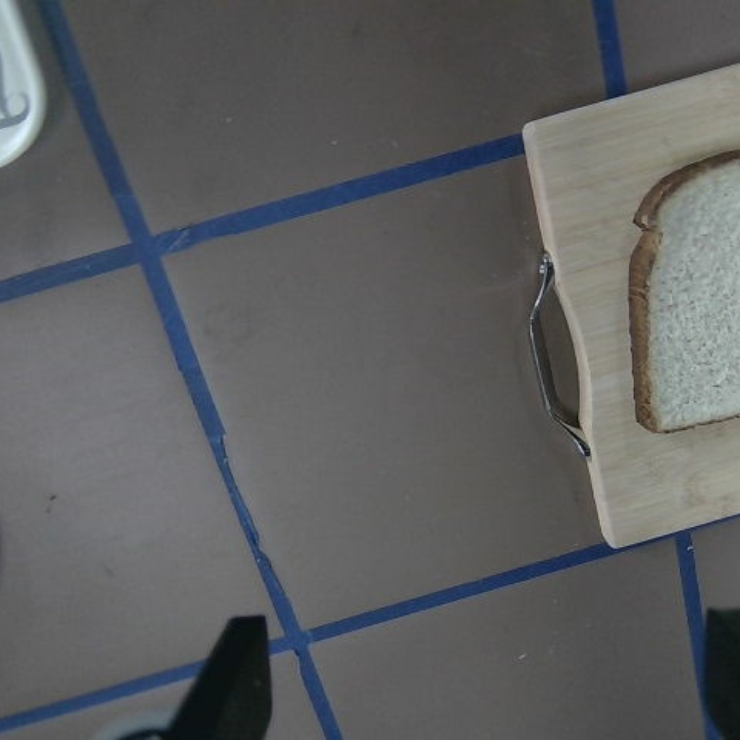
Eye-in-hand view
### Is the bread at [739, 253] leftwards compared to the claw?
nope

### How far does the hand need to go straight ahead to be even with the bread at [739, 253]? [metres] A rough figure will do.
0.20

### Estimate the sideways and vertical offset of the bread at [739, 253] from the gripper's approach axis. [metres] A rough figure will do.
0.14 right, 0.09 up

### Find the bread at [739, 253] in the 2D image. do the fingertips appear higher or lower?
lower

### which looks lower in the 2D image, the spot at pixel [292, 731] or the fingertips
the spot at pixel [292, 731]

